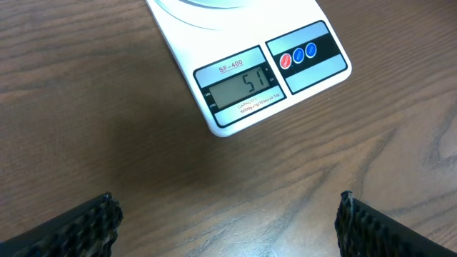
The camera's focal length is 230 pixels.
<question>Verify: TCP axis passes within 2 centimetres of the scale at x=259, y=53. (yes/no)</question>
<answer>No</answer>
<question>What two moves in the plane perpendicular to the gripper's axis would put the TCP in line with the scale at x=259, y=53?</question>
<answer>Right 2.7 centimetres / up 4.1 centimetres</answer>
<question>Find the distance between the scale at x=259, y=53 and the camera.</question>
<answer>20.9 centimetres</answer>
